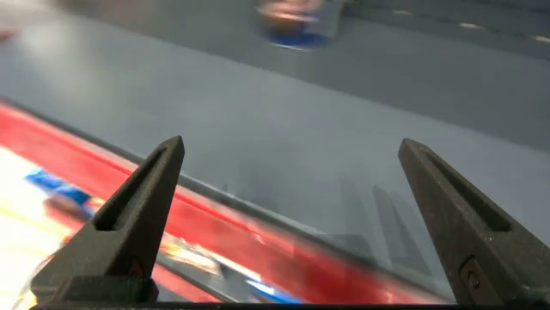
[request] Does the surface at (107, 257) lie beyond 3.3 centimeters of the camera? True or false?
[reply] true
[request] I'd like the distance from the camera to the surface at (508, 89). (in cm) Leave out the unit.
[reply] 25.2
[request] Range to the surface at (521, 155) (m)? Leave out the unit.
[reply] 0.208
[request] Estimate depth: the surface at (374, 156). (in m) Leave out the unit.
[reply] 0.209
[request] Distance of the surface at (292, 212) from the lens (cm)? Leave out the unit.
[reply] 18.4
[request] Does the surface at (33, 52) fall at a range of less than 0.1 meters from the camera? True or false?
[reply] false
